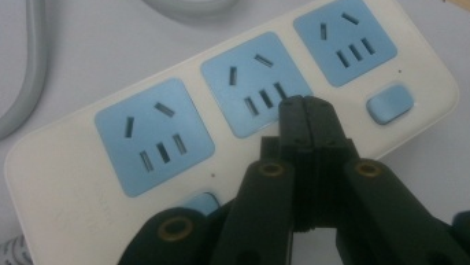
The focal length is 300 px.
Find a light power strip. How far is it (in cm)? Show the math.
Pixel: (233, 102)
Opposite edges: (22, 225), (427, 43)
Size in the image = √((427 - 22)² + (225 - 43)²) = 444 px
Physical size ≈ 16.4 cm
Depth = focal length · physical size / size in the image = 300 · 16.4 / 444 = 11.1 cm
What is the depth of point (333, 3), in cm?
12.9
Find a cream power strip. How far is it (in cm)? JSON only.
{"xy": [411, 54], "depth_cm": 12.4}
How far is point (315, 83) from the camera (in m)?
0.118
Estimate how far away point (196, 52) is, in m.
0.149
